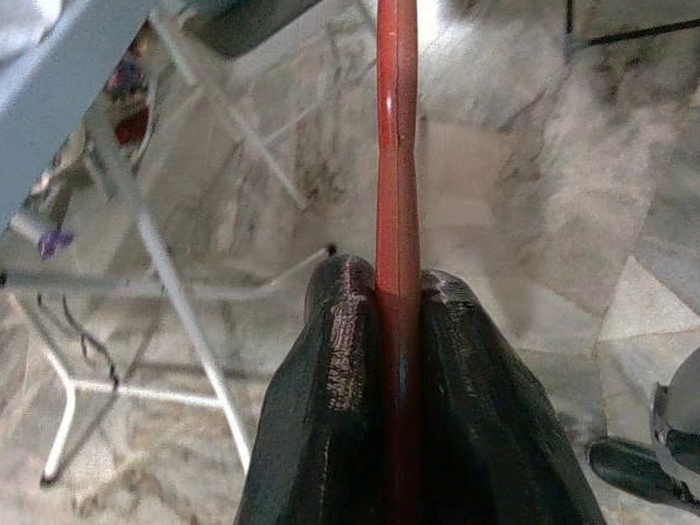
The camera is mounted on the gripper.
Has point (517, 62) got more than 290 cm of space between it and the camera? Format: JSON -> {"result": false}
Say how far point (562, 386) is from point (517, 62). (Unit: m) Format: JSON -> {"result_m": 0.893}
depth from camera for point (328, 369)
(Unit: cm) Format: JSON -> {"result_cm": 6.2}
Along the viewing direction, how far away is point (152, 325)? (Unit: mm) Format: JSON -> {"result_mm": 1141}
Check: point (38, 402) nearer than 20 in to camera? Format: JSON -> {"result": false}
